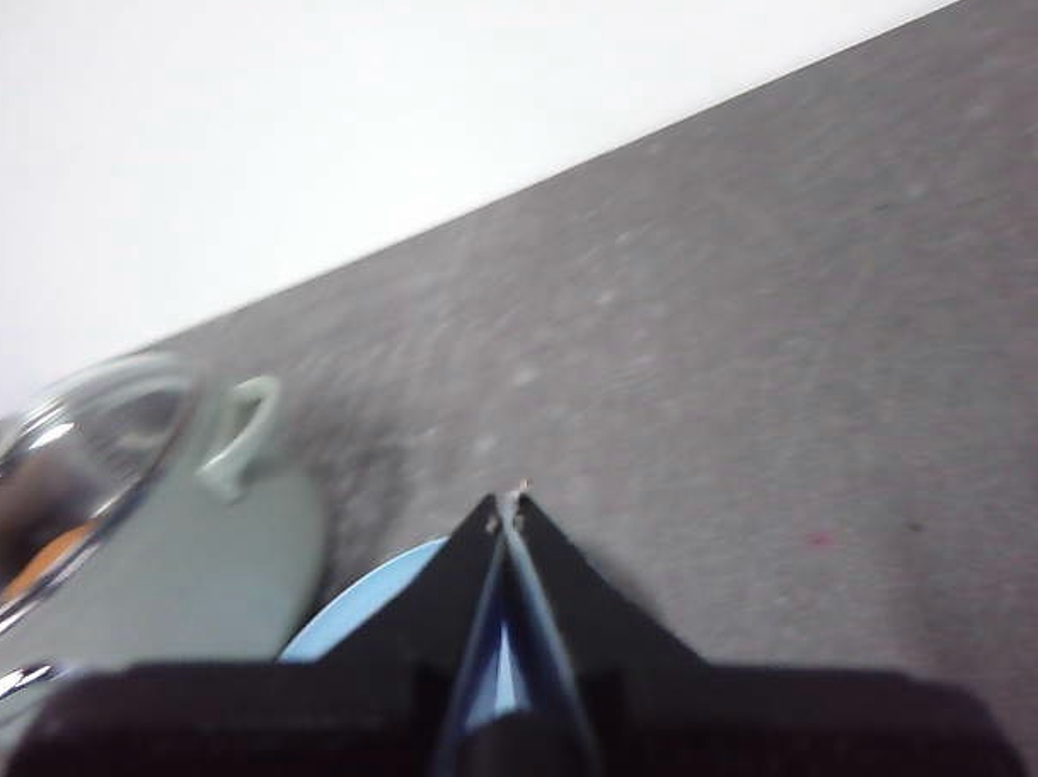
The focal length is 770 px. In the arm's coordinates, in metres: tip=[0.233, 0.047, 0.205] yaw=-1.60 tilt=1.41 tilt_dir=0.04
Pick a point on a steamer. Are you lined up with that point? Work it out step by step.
Steamer: at (154, 554)
Where the gripper would land if lowered straight down: below the image
Error right in the image ≈ -0.204 m
Error up in the image ≈ 0.148 m
Image right, in the arm's axes = (cos(yaw), sin(yaw)) = (cos(-1.60), sin(-1.60)) = (-0.029, -1.000)
Image up, in the arm's axes = (-sin(yaw), cos(yaw)) = (1.000, -0.029)
Move = error right · image right + error up · image up = -0.204 · (-0.029, -1.000) + 0.148 · (1.000, -0.029) = (0.154, 0.200) m
New position = tip + move = (0.233, 0.047) + (0.154, 0.200) = (0.387, 0.247) m
Distance to move = √(0.154² + 0.200²) = 0.252 m
Lined up (within 0.02 m)? 0.252 ≥ 0.02, so no
